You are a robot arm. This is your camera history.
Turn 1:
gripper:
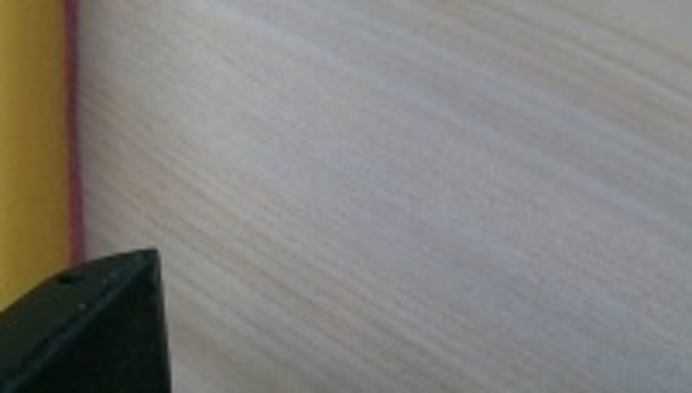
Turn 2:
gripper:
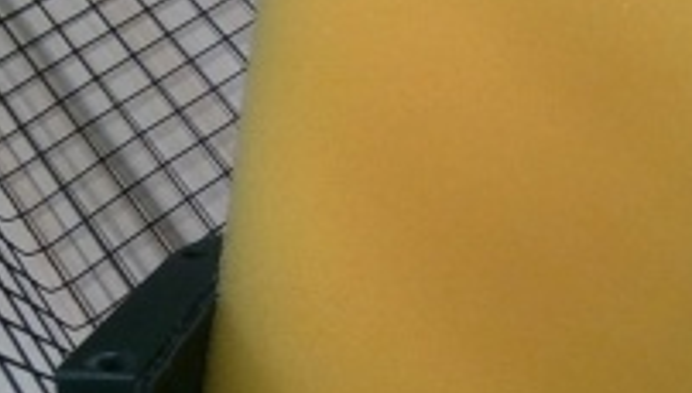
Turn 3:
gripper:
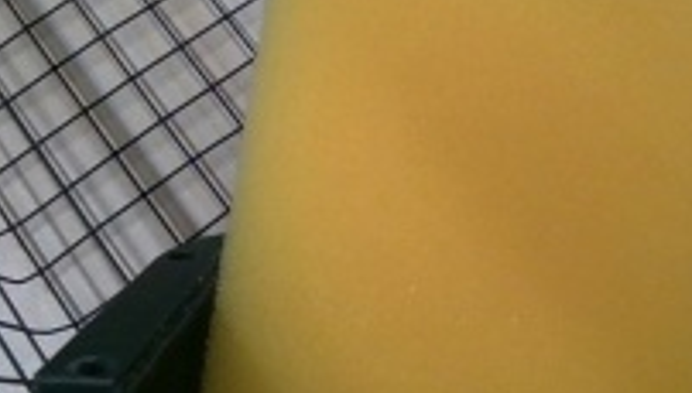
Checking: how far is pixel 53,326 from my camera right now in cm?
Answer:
16.5
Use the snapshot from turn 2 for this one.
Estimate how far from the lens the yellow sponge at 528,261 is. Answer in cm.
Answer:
7.4
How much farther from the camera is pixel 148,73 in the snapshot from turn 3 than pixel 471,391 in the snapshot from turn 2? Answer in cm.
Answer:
11.3
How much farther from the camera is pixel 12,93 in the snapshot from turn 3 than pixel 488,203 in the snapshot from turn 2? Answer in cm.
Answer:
10.8
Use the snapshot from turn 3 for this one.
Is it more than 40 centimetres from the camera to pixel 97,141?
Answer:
no
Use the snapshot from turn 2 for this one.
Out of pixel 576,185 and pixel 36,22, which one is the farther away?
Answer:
pixel 36,22
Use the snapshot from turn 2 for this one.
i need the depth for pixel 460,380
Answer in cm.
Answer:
7.1
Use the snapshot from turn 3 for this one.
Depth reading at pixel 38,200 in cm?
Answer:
17.5
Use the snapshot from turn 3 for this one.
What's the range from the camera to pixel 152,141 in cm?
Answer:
17.7
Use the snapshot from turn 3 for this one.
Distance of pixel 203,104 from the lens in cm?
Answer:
17.9
